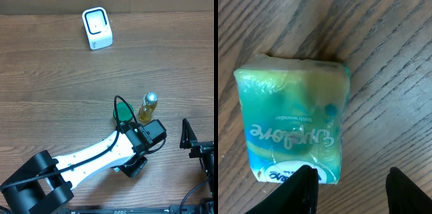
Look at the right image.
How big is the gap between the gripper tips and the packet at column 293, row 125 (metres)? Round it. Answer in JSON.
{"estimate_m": 0.04}

